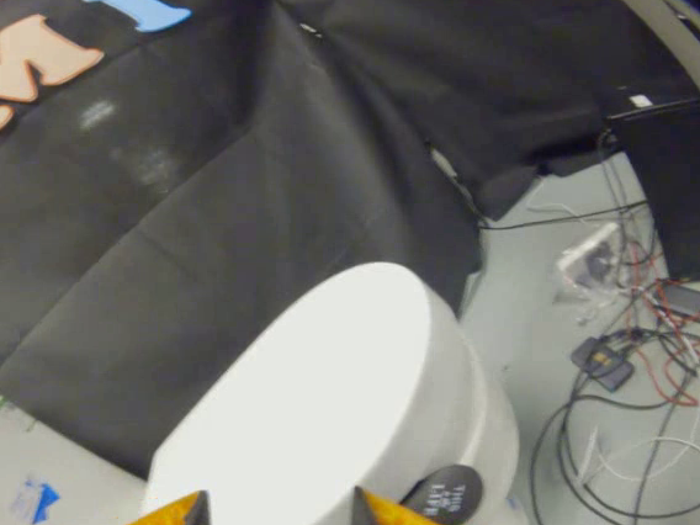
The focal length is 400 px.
> Estimate the distance between the camera and the spot at <64, 136>.
Options: 579 mm | 1044 mm | 1882 mm | 321 mm
579 mm
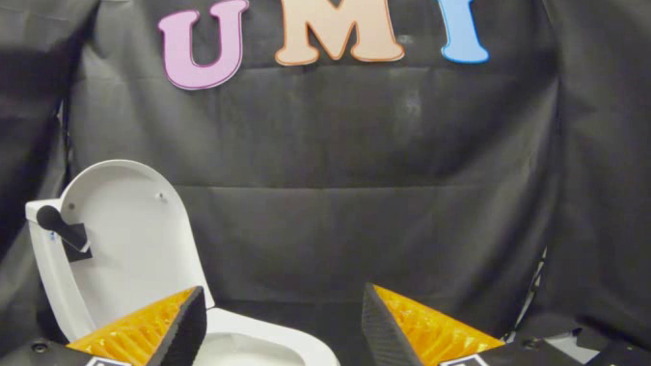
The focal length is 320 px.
> Estimate the distance between the camera and the spot at <57, 297>.
Options: 362 mm | 194 mm
362 mm
